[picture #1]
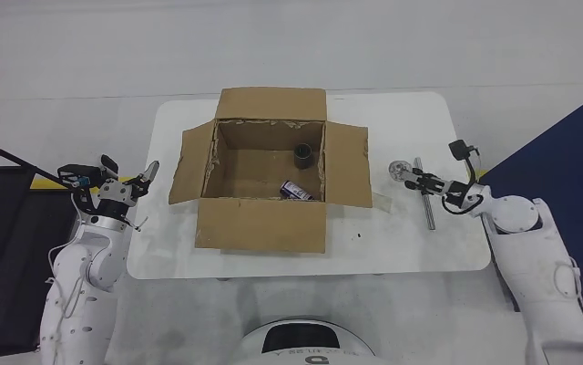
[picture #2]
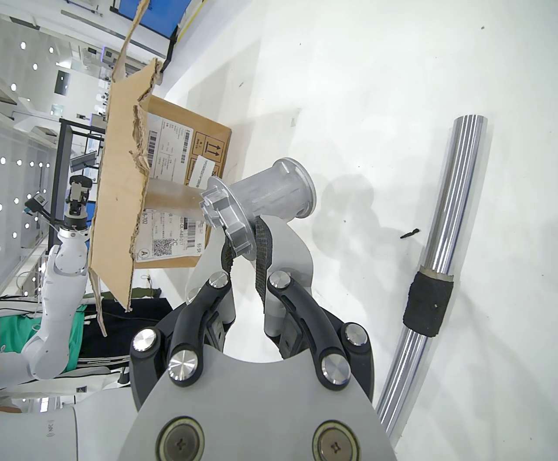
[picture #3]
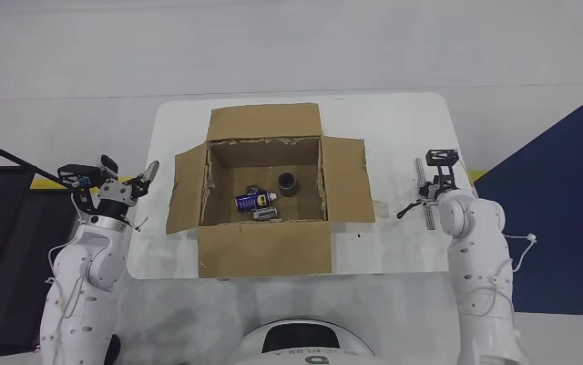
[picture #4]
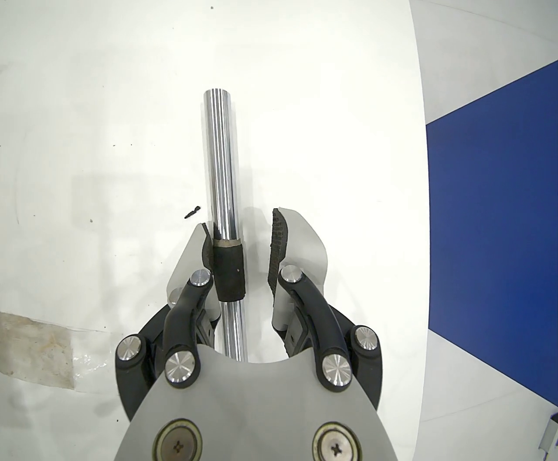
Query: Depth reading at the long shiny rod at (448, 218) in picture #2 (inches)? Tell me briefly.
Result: Around 4 in.
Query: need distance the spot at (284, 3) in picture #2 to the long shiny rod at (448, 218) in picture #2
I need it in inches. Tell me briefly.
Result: approx 12 in
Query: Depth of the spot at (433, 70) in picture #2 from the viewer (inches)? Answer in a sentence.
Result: Its depth is about 5 in.
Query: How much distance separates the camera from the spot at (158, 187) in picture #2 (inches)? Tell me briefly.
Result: Around 11 in.
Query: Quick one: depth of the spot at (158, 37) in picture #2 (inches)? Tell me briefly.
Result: Approximately 138 in.
